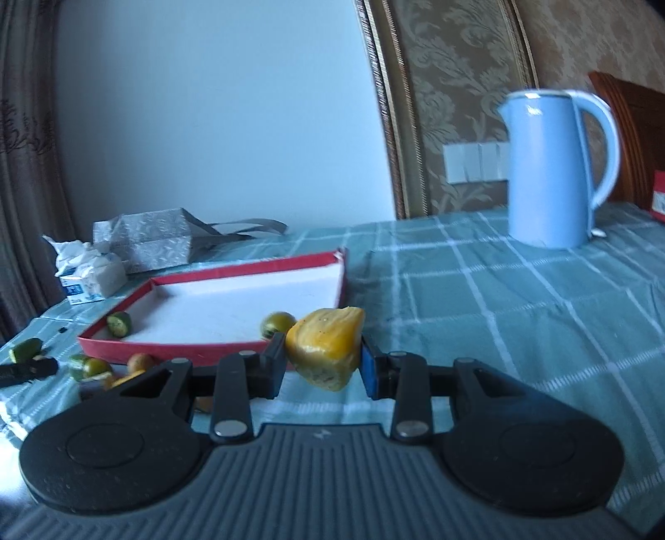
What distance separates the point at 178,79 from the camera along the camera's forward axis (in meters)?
0.749

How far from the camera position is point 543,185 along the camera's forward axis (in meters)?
0.350

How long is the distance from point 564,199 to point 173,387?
1.587 feet

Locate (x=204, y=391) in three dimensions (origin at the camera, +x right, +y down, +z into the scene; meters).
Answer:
(-0.036, 0.039, 0.085)

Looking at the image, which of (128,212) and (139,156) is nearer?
(139,156)

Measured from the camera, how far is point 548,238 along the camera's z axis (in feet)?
1.185

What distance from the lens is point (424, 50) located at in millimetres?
553

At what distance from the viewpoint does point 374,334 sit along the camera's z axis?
276mm

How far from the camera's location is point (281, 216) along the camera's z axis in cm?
84.8

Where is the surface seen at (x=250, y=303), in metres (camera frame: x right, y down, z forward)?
(-0.088, 0.048, 0.378)

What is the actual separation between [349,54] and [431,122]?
0.280 meters

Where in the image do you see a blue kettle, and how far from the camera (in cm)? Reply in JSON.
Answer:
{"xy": [553, 166], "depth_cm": 33.0}

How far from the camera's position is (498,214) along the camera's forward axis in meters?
0.543

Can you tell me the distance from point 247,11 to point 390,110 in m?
0.525

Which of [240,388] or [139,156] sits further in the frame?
[139,156]

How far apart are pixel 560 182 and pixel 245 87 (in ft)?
2.537

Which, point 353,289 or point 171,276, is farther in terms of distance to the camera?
point 171,276

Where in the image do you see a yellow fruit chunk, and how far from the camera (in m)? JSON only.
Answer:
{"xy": [326, 347], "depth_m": 0.121}

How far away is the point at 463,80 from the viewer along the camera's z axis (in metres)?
0.562

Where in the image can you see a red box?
(657, 195)
